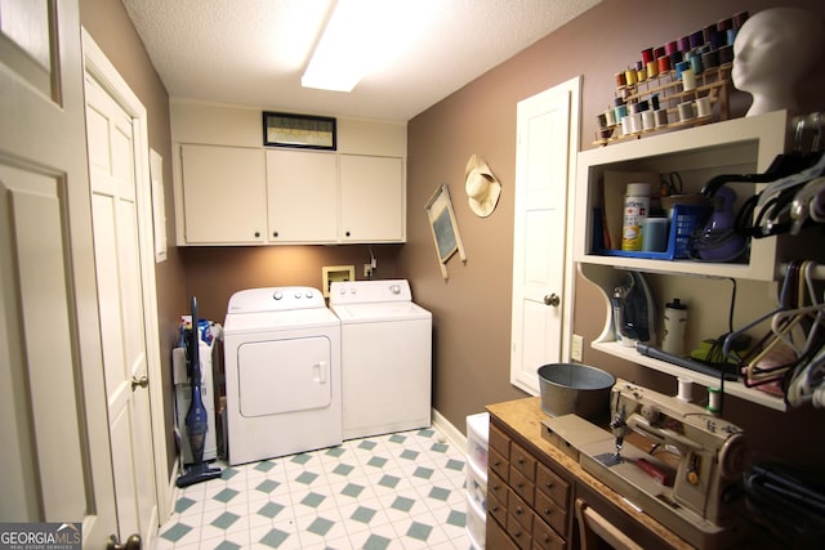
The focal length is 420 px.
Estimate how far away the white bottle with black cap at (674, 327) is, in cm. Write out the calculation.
Edges: (677, 298), (673, 355)
Actual size ≈ 18.7 cm
Size in the image = √((677 − 673)² + (355 − 298)²) = 57 px
Distance = focal length × actual size / size in the image = 420 × 18.7 / 57 = 137.8 cm
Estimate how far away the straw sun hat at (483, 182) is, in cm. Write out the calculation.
Edges: (480, 157), (480, 217)
Actual size ≈ 36.7 cm
Size in the image = 217 − 157 = 60 px
Distance = focal length × actual size / size in the image = 420 × 36.7 / 60 = 256.9 cm
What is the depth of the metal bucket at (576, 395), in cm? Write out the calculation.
Edges: (538, 381), (615, 381)
Actual size ≈ 29.2 cm
Size in the image = 615 − 538 = 77 px
Distance = focal length × actual size / size in the image = 420 × 29.2 / 77 = 159.3 cm
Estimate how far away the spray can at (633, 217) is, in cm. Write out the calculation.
Edges: (638, 182), (632, 251)
Actual size ≈ 22.6 cm
Size in the image = √((638 − 632)² + (251 − 182)²) = 69 px
Distance = focal length × actual size / size in the image = 420 × 22.6 / 69 = 137.6 cm
